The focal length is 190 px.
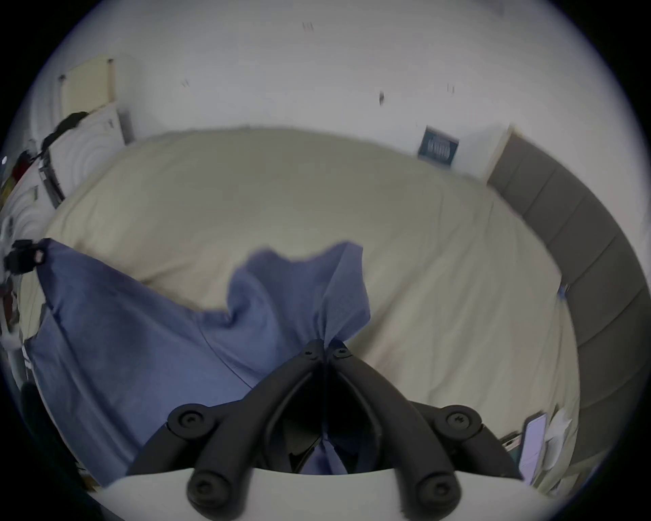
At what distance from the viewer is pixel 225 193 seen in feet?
1.00

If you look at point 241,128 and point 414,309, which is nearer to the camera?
point 414,309

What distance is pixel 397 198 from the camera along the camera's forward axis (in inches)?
14.11

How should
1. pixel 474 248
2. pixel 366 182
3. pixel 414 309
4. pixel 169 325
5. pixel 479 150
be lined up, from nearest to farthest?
pixel 169 325 < pixel 414 309 < pixel 474 248 < pixel 366 182 < pixel 479 150

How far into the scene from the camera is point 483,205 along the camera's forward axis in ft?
1.40

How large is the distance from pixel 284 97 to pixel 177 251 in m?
0.79

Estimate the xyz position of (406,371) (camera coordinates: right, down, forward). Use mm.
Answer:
(83, 114, 166)

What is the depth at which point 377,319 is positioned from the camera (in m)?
0.20

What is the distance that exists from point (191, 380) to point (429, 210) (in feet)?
1.50

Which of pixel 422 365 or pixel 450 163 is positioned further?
pixel 450 163

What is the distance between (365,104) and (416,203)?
57.6 cm

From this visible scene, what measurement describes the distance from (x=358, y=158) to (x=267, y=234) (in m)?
0.37

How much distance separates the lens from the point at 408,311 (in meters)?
0.21

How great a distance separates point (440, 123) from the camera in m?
0.59

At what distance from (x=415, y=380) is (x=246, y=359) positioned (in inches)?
6.60

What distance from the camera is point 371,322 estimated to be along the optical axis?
0.20 metres

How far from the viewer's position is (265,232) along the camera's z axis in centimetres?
25.7

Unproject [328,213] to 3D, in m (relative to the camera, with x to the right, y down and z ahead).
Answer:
(0.005, -0.075, 0.299)

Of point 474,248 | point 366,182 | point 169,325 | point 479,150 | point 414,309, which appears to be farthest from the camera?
point 479,150

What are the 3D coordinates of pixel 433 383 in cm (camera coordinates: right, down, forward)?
(11.5, 13.1, 15.8)

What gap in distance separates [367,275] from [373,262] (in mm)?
24

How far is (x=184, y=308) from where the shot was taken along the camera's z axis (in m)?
0.17

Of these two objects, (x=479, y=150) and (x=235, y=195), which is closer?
(x=235, y=195)
